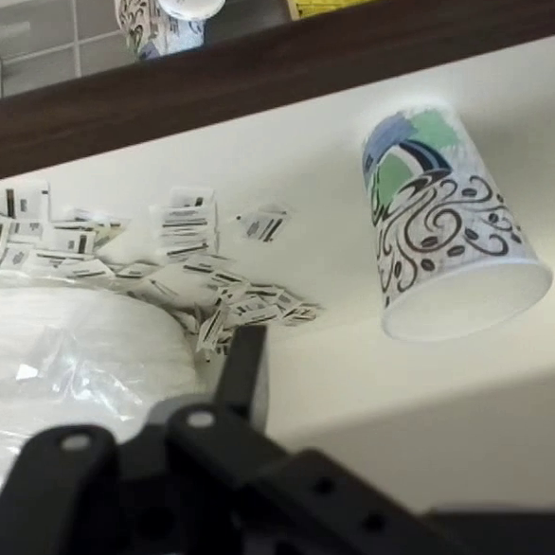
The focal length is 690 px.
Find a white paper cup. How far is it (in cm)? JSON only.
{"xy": [465, 275], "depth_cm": 32.5}
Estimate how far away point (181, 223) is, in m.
0.433
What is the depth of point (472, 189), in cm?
34.5
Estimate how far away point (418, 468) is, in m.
0.583
